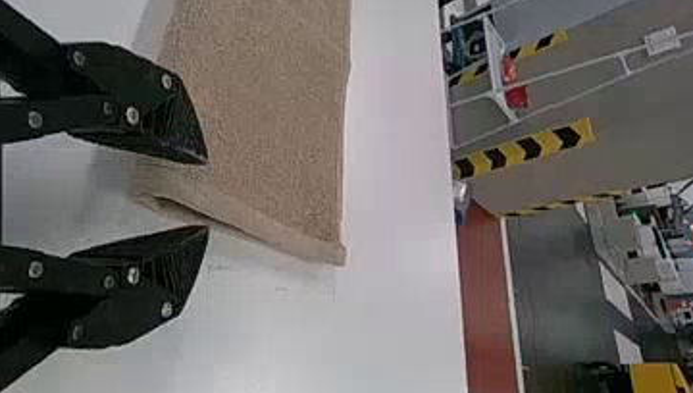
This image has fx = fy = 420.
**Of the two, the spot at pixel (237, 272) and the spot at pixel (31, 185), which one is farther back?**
The spot at pixel (237, 272)

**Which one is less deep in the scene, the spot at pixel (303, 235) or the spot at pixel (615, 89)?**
The spot at pixel (303, 235)

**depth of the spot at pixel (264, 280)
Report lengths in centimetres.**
~28.5 cm

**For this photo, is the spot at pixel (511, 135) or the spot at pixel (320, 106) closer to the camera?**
The spot at pixel (320, 106)

